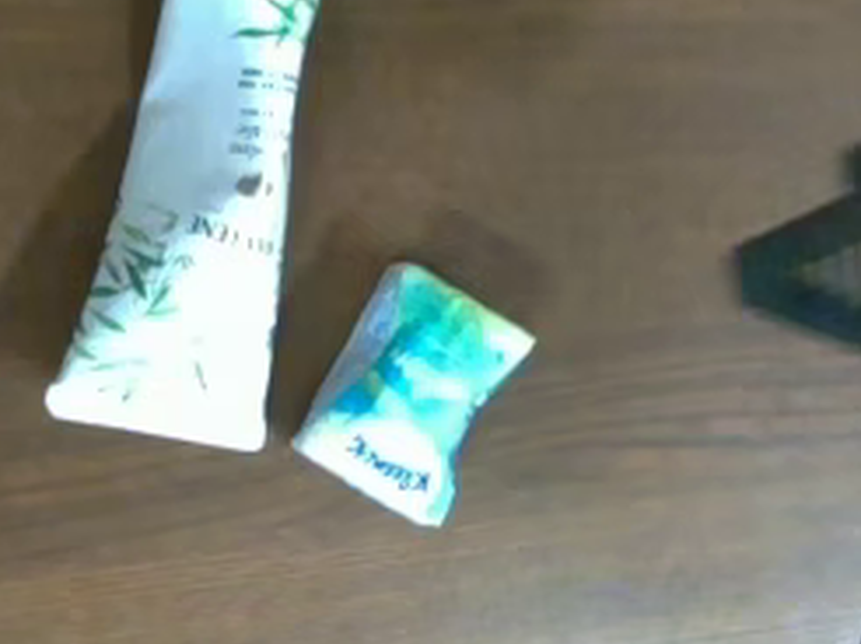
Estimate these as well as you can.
Query: If the green packet at pixel column 428, row 355 stays put and the white tube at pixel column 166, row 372 is nudged sideways toward it, is the white tube nudged left or right?
Result: right
Query: Split the photo with one vertical cut so the green packet at pixel column 428, row 355 and the white tube land in different parts: is the green packet at pixel column 428, row 355 in the left or right part?
Result: right
